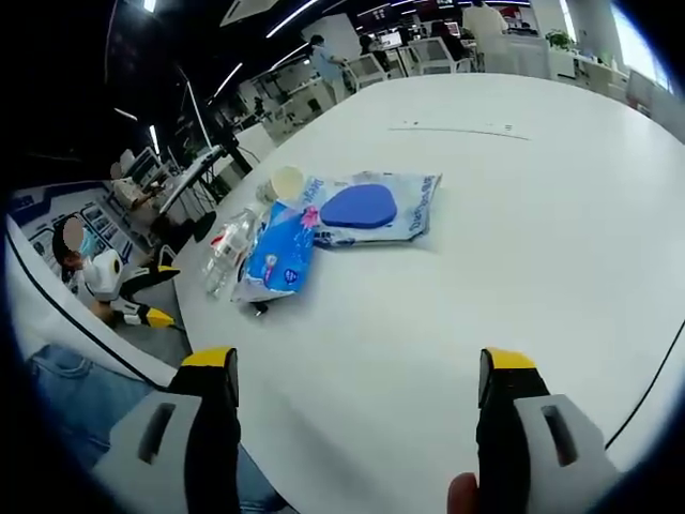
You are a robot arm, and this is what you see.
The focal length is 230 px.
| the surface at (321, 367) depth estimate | 185 mm |
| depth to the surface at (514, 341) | 132 mm |
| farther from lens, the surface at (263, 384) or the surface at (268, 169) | The surface at (268, 169) |
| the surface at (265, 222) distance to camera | 312 mm |
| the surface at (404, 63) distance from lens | 2432 mm |
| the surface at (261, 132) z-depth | 1882 mm |
